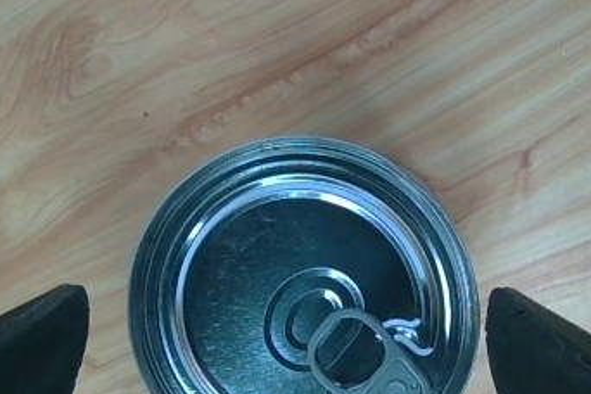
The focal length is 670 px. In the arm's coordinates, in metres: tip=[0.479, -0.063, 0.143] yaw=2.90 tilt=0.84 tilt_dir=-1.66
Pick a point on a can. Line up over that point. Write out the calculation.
Can: pixel (305, 299)
Going straight down, the gripper lands at: (293, 297)
Offset right in the picture ~ 0.003 m
Offset up in the picture ~ 0.000 m
Picture right, in the arm's axes = (cos(yaw), sin(yaw)) = (cos(2.90), sin(2.90)) = (-0.971, 0.239)
Picture up, in the arm's axes = (-sin(yaw), cos(yaw)) = (-0.239, -0.971)
Move = offset right * picture right + offset up * picture up = 0.003 * (-0.971, 0.239) + 0.000 * (-0.239, -0.971) = (-0.003, 0.001) m
Goal = tip + move = (0.479, -0.063) + (-0.003, 0.001) = (0.476, -0.062) m
Distance to move = sqrt((-0.003)**2 + 0.001**2) = 0.003 m
Lined up before the move (within 0.02 m)? 0.003 < 0.02, so yes
